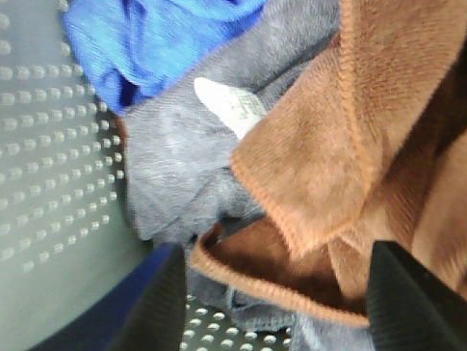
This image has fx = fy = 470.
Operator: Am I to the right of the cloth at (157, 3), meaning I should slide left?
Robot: Yes.
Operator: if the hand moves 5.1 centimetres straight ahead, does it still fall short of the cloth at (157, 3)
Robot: Yes.
